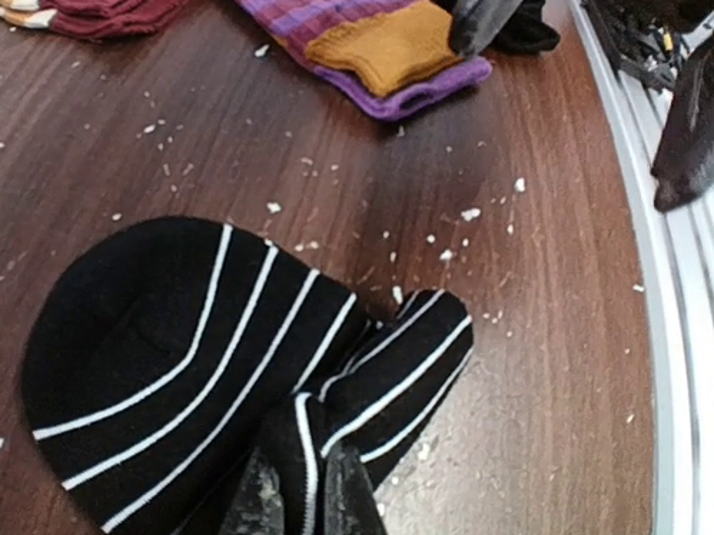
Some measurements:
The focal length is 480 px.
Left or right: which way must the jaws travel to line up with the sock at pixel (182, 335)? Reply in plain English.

Left, that's it.

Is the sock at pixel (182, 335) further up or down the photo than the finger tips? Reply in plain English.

The sock at pixel (182, 335) is further up in the photo.

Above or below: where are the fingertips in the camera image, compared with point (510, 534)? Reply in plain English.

The fingertips appear above point (510, 534) in the camera image.

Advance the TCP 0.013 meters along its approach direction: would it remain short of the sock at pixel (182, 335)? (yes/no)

Yes

